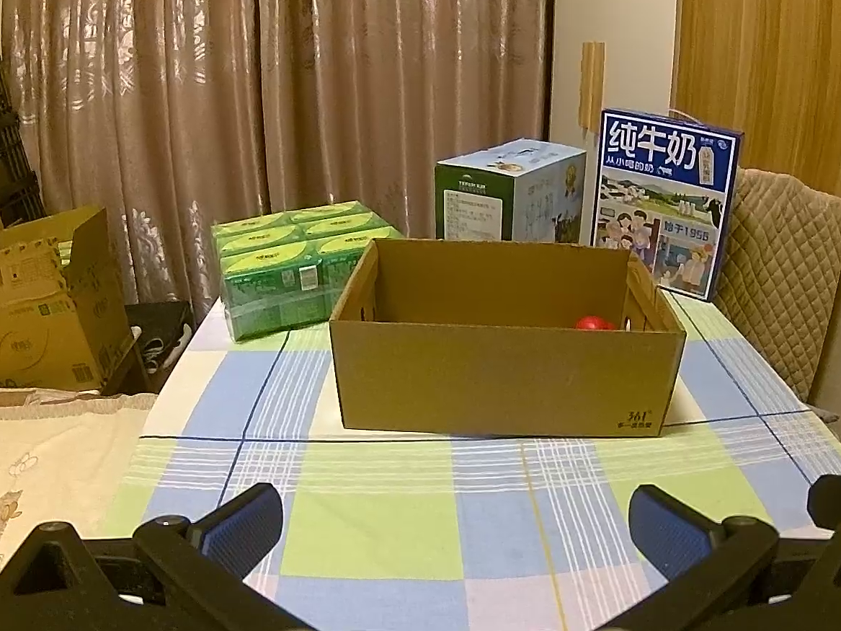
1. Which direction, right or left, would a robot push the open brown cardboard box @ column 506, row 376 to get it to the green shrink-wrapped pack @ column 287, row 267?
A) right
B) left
B) left
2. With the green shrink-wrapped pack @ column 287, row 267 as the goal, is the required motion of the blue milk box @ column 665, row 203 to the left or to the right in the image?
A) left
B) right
A) left
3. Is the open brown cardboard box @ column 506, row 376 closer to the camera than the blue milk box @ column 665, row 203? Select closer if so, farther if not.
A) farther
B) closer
B) closer
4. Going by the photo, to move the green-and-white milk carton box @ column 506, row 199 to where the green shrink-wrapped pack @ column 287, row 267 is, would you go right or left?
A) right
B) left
B) left
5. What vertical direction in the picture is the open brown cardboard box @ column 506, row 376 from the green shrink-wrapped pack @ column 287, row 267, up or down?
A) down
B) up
A) down
